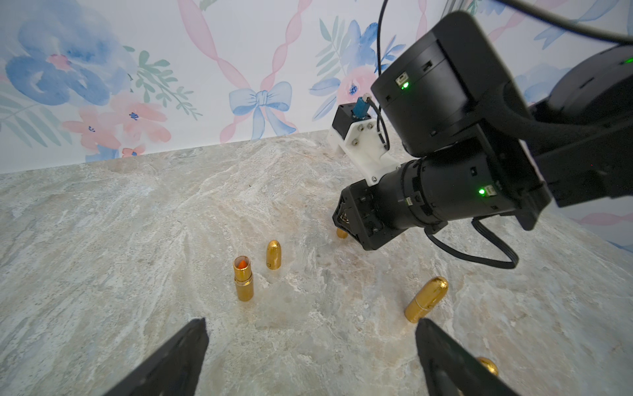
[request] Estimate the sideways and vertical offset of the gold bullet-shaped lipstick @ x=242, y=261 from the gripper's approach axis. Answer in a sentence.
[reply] To center the gold bullet-shaped lipstick @ x=242, y=261 on the tool axis, the gripper moves 7.0 cm left and 6.6 cm down.
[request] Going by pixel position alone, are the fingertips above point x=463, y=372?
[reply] Yes.
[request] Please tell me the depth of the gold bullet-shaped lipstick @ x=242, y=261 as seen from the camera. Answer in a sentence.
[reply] Looking through the camera, the gold bullet-shaped lipstick @ x=242, y=261 is about 22.5 cm away.
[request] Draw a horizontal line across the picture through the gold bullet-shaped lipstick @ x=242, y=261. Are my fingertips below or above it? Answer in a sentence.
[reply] In the picture, the fingertips are below the gold bullet-shaped lipstick @ x=242, y=261.
